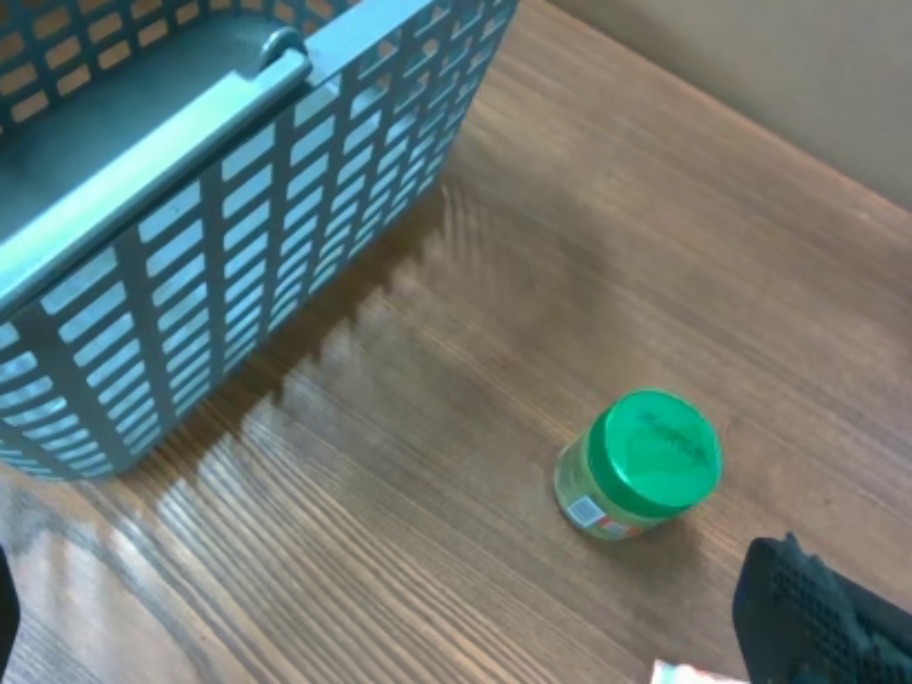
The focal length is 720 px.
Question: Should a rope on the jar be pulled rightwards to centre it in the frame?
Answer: No

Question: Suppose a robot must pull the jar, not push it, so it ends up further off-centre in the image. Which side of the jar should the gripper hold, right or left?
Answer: Right

